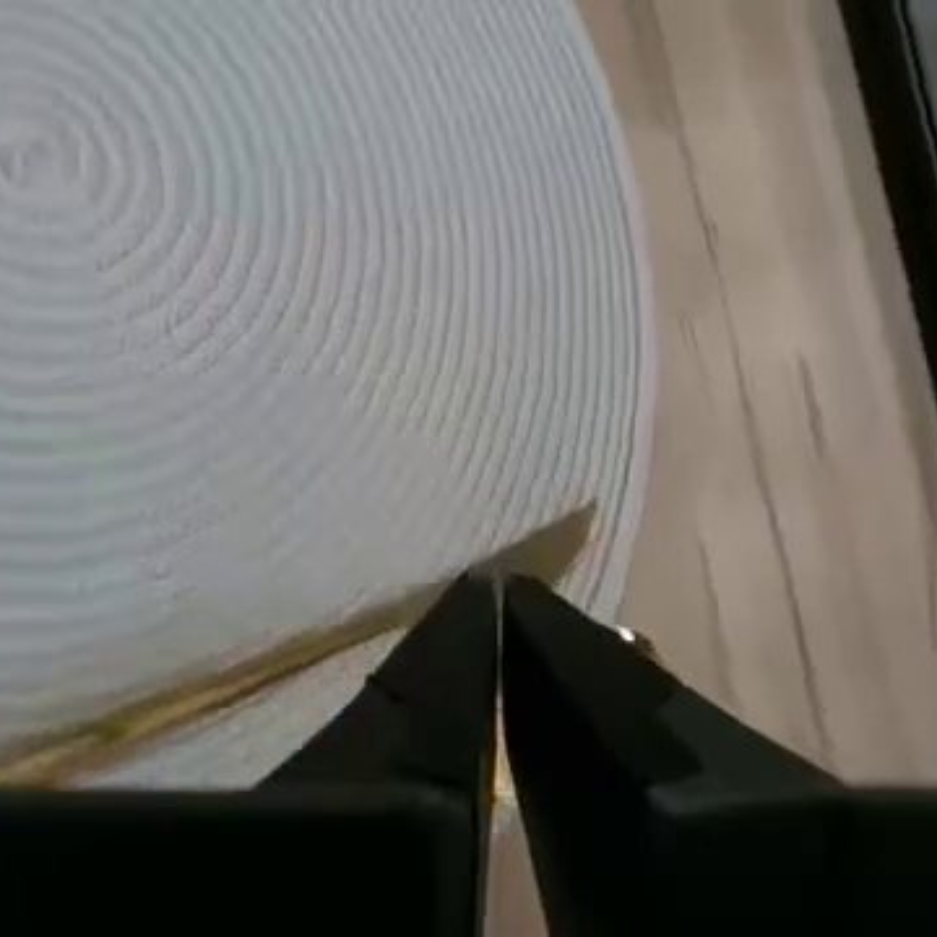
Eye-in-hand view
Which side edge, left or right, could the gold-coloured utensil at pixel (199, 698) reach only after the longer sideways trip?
right
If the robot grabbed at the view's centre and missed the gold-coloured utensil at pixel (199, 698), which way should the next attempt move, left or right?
left
